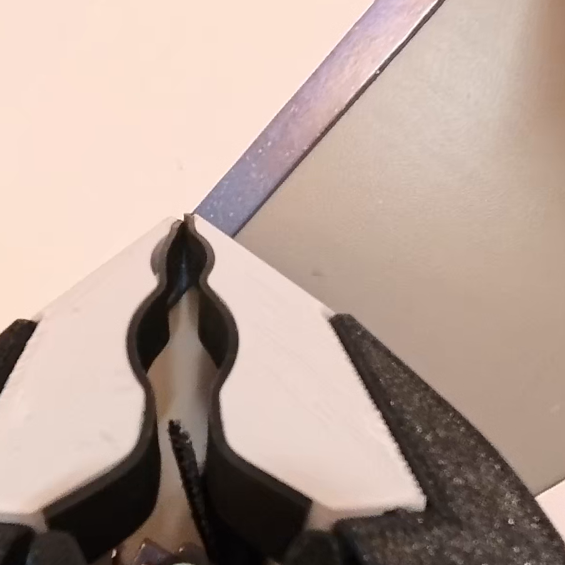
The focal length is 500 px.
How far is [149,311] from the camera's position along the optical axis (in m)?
0.096

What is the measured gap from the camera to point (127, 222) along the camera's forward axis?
0.509 feet

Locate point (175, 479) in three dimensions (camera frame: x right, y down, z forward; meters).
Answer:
(-0.034, 0.059, 0.148)

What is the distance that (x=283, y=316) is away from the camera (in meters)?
0.097

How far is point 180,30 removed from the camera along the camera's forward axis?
15.8 centimetres

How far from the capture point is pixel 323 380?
0.278 feet

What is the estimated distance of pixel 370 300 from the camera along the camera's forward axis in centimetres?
14.9

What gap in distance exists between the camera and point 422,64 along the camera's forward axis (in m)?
0.153

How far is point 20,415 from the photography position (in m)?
0.070

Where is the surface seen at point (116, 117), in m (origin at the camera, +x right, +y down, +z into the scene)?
(-0.056, -0.054, 0.158)

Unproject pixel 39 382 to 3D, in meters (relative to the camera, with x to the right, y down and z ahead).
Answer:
(-0.040, 0.016, 0.076)

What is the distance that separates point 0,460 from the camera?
6.3cm
